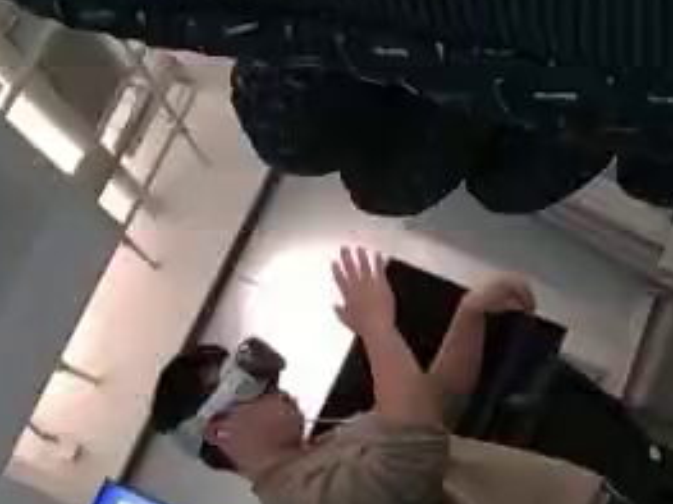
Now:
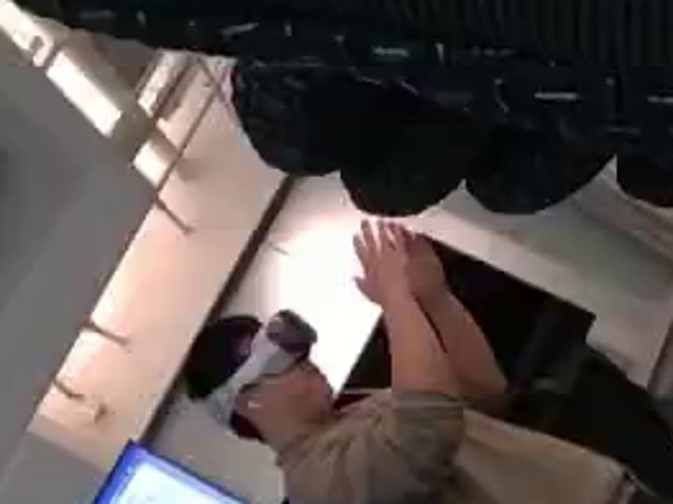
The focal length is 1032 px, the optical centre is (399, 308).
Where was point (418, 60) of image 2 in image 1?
on the gripper
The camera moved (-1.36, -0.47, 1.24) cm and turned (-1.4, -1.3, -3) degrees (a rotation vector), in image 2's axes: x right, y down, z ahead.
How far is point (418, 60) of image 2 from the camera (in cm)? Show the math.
In image 1: it moves with the camera, so can't triangulate
Depth by eye: about 8.3 cm
